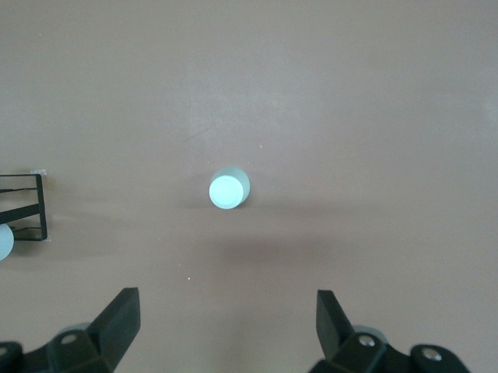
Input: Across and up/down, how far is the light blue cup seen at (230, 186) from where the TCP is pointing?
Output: 0.7 inches to the left / 0.9 inches up
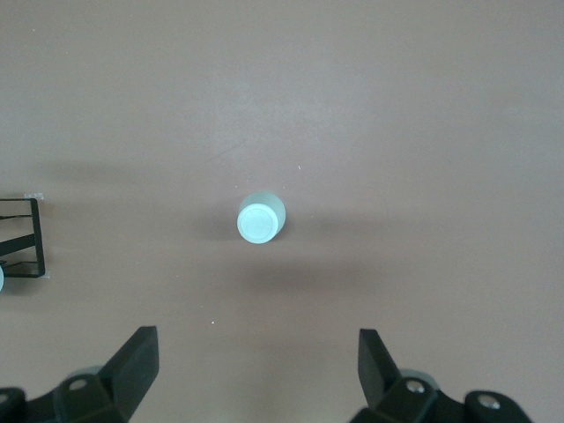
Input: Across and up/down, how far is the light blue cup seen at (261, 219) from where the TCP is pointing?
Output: 0.7 inches to the left / 0.6 inches up
